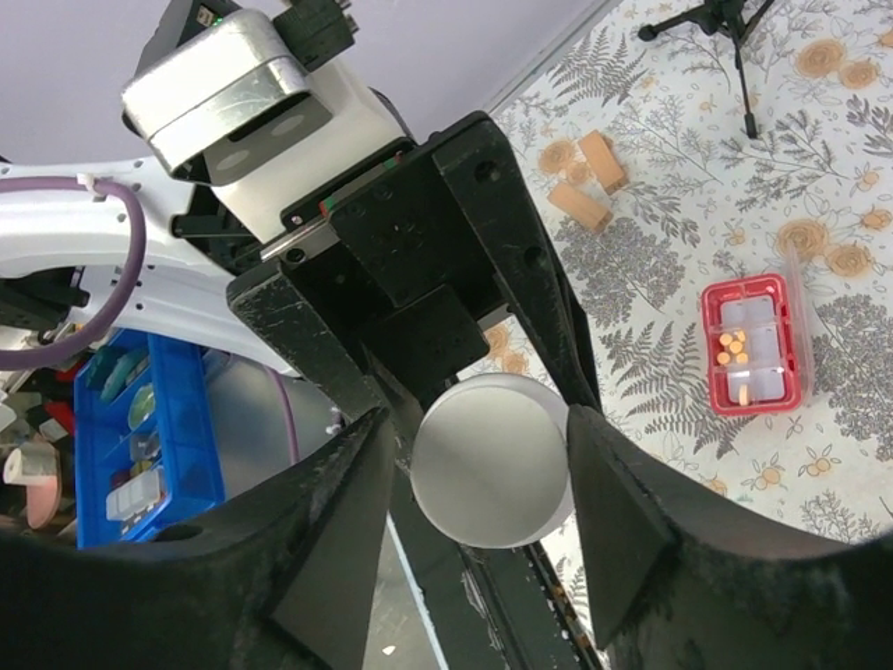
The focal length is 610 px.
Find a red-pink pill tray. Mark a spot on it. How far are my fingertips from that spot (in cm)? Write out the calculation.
Where the fingertips would meet: pixel (479, 416), depth ≈ 14.9 cm
Red-pink pill tray: pixel (758, 351), depth ≈ 49.0 cm
Forward = object depth − fingertip depth = 49.0 − 14.9 = 34.1 cm
Right of the fingertips ≈ 22.5 cm
Down from the fingertips ≈ -1.1 cm
Total distance = √(forward² + right² + down²) = √(34.1² + 22.5² + (-1.1)²) = 40.9 cm
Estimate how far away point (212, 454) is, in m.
0.823
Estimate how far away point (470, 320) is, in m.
0.238
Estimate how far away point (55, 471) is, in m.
2.074
